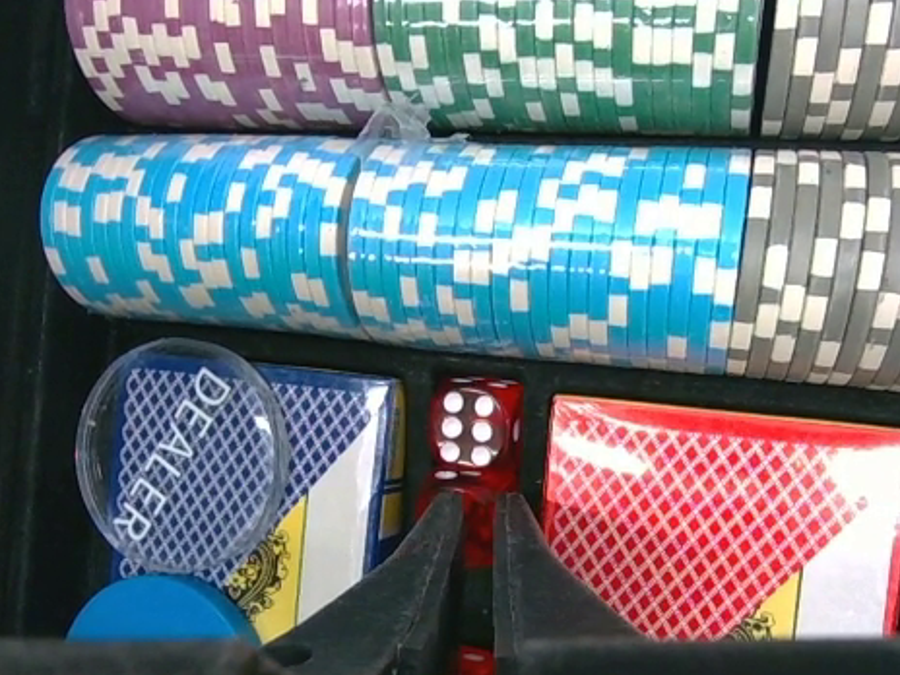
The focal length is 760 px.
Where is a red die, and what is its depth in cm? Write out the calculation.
Position in the image: (476, 414)
Edge pixels: (471, 469), (480, 379)
Size in pixels = sqrt((480 - 471)^2 + (469 - 379)^2) = 90 px
Actual size: about 1.8 cm
Distance = focal length * actual size / size in pixels = 760 * 1.8 / 90 = 15.2 cm
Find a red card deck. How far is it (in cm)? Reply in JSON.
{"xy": [712, 524], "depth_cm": 13.8}
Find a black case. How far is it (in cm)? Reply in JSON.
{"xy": [14, 555], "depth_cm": 16.1}
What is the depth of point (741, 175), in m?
0.122
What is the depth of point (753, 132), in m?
0.139
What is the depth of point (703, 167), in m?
0.124
